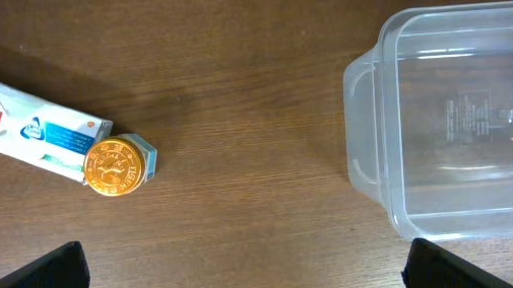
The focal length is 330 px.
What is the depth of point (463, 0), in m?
0.285
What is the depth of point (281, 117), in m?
0.277
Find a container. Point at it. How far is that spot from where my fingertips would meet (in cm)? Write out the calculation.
Where the fingertips would meet: pixel (247, 258), depth ~ 9.5 cm
Container: pixel (459, 85), depth ~ 28.6 cm
Ahead = object depth - fingertip depth = 28.6 - 9.5 = 19.1 cm
Right of the fingertips ~ 18.4 cm
Down from the fingertips ~ -8.3 cm
Distance = sqrt(ahead**2 + right**2 + down**2) = sqrt(19.1**2 + 18.4**2 + (-8.3)**2) = 27.8 cm
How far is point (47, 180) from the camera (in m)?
0.266
